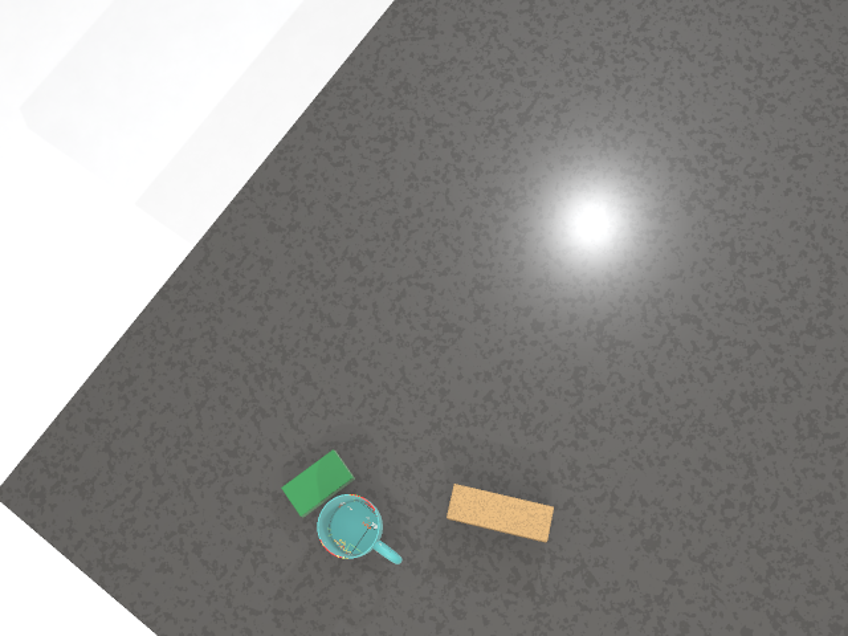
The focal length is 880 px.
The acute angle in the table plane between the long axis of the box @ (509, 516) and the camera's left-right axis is 13 deg.
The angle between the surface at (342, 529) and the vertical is 90 deg.
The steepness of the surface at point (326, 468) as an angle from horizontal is 0 deg.
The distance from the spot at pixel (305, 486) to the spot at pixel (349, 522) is 70 mm.
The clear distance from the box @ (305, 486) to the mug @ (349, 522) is 15 mm.
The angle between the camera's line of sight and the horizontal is 74 deg.
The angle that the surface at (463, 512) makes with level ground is 0 deg.
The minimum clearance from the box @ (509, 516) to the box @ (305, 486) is 125 mm.
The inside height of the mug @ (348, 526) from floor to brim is 62 mm.
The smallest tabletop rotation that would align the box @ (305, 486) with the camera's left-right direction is 36 deg.
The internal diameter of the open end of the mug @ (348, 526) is 71 mm.
